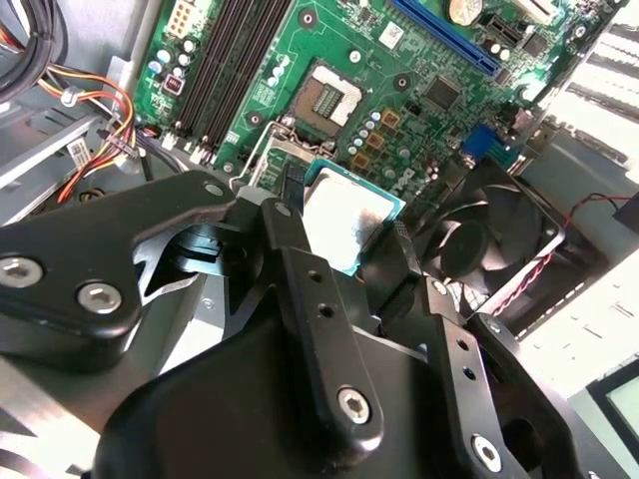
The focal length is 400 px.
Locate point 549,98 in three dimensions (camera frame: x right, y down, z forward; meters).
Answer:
(0.157, -0.095, 0.266)

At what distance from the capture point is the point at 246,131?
0.940ft

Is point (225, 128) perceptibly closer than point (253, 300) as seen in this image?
No

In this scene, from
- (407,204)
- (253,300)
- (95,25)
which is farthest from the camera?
(407,204)

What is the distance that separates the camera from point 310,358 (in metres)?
0.068

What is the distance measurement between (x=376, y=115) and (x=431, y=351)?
212mm

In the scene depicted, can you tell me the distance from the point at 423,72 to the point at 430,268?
0.133 m

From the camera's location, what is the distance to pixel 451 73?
0.266m

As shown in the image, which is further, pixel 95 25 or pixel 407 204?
pixel 407 204

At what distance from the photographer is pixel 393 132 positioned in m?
0.287

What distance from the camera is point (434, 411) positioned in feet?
0.259

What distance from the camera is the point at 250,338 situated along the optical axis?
7.5cm

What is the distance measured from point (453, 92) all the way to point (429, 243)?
4.17 inches

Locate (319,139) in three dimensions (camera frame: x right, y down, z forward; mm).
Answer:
(1, -72, 289)

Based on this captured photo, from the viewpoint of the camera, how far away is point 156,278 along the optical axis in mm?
97

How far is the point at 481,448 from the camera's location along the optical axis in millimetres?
68

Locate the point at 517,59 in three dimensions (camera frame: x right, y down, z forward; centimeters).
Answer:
(13.3, -11.9, 26.1)

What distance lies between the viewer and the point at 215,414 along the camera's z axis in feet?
0.193

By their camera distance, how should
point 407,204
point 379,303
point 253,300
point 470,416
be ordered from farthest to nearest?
point 407,204, point 379,303, point 253,300, point 470,416

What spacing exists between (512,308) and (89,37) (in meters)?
0.309

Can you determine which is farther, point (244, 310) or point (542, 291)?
point (542, 291)

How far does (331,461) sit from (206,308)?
0.518 ft

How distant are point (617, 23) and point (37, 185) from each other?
1.239 ft
